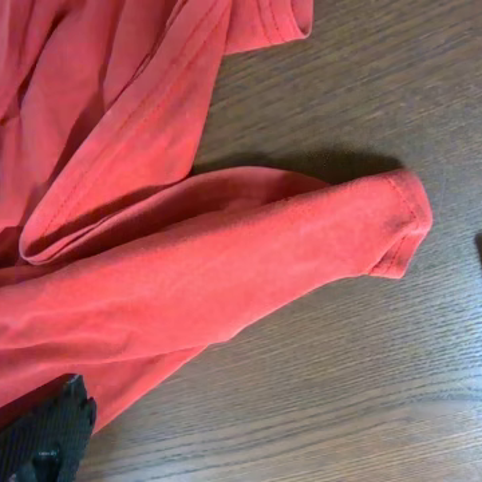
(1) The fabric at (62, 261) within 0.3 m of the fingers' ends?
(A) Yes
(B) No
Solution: A
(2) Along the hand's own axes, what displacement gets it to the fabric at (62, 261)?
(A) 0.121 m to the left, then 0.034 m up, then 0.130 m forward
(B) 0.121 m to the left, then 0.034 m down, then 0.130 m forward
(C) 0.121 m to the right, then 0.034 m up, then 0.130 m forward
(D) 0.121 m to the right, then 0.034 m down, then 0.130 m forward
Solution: B
